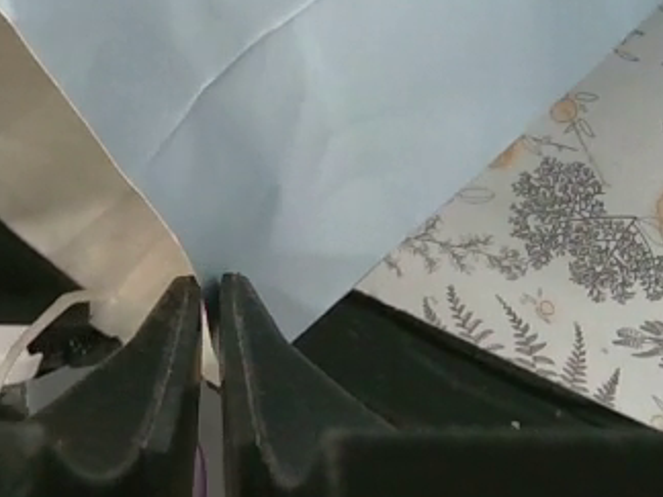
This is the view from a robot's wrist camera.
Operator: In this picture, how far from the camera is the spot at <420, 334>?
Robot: 19.4in
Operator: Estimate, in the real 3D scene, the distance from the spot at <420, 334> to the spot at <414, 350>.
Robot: 0.5in
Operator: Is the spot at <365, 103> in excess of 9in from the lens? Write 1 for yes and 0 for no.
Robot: 0
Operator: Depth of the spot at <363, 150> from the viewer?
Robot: 7.0in
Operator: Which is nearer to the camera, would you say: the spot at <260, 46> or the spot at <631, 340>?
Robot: The spot at <260, 46>
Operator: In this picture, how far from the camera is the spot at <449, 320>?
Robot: 18.8in
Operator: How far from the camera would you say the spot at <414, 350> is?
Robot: 19.6in
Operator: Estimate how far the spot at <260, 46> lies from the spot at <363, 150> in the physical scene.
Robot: 1.3in
